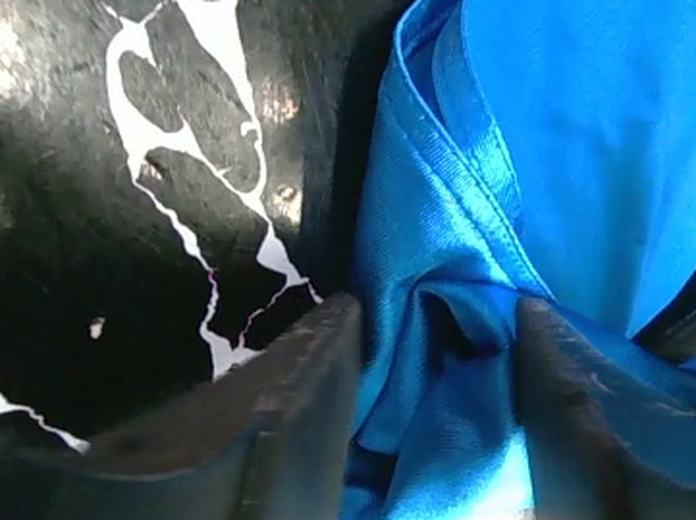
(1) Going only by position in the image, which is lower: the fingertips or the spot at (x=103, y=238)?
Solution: the fingertips
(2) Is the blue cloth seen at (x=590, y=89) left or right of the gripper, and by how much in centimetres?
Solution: 3.9 to the right
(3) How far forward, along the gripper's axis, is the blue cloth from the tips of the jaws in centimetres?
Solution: 6.6
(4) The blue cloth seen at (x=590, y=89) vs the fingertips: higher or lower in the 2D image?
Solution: higher
